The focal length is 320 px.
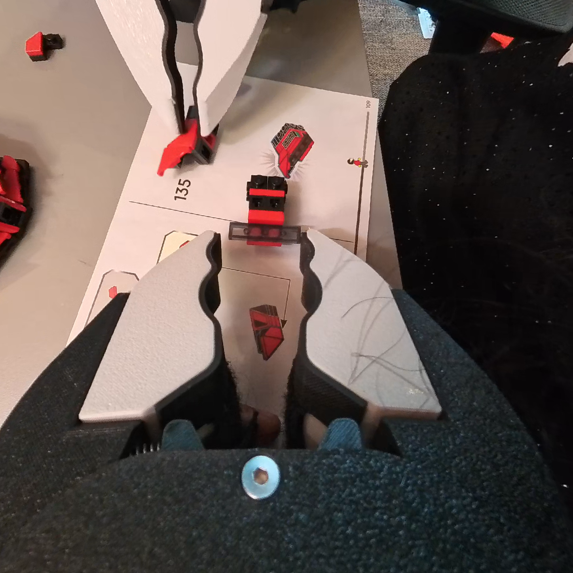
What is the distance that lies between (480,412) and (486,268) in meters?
0.116

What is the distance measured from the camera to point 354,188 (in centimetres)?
16.8

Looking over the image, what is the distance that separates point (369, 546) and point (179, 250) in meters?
0.092

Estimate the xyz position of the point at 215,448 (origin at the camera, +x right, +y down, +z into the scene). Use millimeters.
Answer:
(-29, 63, 133)

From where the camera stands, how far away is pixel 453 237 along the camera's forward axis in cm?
17.0

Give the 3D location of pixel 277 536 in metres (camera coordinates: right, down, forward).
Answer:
(-0.002, 0.034, 0.048)

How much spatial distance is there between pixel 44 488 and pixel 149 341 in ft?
0.105

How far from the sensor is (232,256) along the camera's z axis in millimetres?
152

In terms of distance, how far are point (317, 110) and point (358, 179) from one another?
0.049m

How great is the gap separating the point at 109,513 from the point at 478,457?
6.0cm

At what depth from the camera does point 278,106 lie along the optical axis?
0.174 meters

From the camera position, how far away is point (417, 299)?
0.536ft

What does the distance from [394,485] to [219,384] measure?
41 millimetres

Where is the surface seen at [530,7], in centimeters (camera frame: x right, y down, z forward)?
(21.4, -24.8, 27.5)

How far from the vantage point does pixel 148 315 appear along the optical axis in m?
0.084

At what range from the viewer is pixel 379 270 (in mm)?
161

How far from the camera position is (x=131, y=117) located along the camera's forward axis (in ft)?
0.528

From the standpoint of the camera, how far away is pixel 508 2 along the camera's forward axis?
271mm
